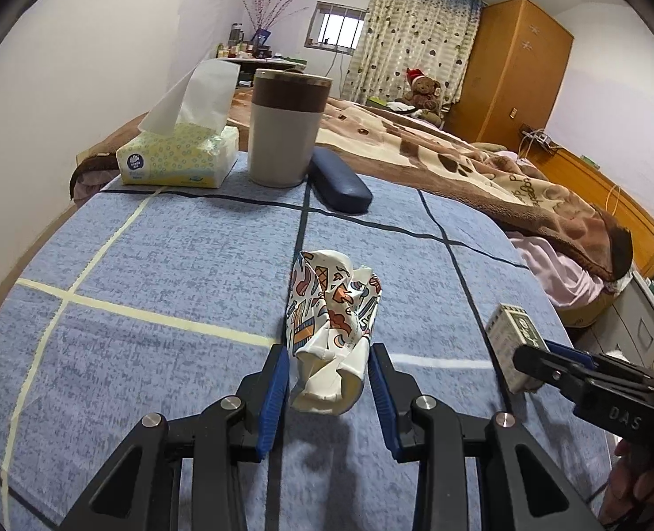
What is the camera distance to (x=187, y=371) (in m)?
0.127

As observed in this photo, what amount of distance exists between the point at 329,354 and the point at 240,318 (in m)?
0.081

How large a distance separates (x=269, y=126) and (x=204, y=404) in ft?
0.855

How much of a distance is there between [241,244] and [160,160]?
0.150 m

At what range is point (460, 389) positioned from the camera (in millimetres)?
154

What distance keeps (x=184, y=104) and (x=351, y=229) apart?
22.5 cm

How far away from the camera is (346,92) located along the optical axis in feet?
7.144

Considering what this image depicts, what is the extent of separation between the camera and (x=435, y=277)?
0.239 m

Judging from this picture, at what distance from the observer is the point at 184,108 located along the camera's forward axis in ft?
0.733

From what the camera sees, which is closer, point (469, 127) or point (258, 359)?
point (258, 359)

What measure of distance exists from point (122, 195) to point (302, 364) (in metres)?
0.281

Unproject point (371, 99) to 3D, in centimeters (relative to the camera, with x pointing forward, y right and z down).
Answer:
(210.3, 39.7, -151.0)

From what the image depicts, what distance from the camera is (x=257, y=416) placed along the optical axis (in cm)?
7.1

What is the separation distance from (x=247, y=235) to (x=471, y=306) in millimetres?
208

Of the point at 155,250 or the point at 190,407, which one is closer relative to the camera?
the point at 190,407

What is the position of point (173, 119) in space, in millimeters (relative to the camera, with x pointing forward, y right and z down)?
(225, -163, -157)

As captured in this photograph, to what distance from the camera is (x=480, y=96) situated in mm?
1625

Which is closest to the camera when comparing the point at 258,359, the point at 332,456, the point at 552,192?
the point at 332,456

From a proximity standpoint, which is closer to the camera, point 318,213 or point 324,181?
point 318,213

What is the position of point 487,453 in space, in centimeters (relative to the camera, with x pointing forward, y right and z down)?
(5.6, 4.9, 5.6)

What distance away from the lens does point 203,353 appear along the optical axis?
138 millimetres

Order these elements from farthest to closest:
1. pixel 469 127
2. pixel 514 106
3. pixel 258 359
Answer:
pixel 469 127
pixel 514 106
pixel 258 359

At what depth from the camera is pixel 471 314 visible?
0.213 metres
